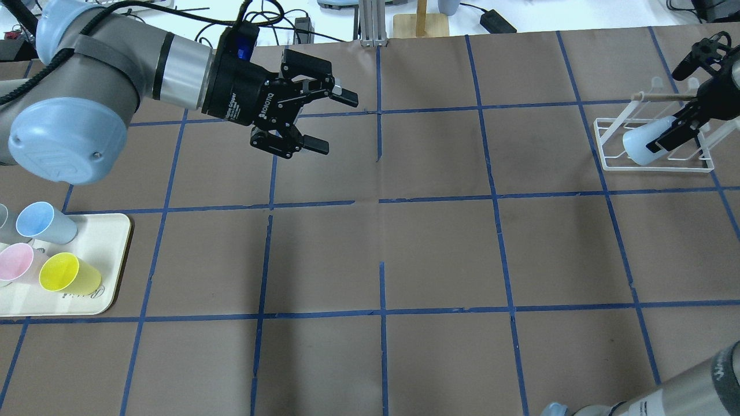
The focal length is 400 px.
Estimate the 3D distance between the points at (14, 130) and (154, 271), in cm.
58.0
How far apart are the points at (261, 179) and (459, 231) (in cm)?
45.8
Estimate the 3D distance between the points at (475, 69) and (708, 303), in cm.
69.8
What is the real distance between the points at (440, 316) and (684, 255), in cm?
50.2
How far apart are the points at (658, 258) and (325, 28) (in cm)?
104.0
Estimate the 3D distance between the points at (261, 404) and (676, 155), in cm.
99.8
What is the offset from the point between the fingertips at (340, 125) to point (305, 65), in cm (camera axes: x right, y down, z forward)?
-3.3, -5.2, -8.5
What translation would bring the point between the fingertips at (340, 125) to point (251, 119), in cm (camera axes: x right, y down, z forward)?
-10.0, 0.6, -6.7
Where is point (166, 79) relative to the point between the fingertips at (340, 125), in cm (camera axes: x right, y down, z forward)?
-17.3, -2.4, -12.0
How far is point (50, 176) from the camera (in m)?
0.356
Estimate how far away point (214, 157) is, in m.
0.953
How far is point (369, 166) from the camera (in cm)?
91.9
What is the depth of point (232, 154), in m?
0.956
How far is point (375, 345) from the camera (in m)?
0.762
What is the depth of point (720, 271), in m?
0.782
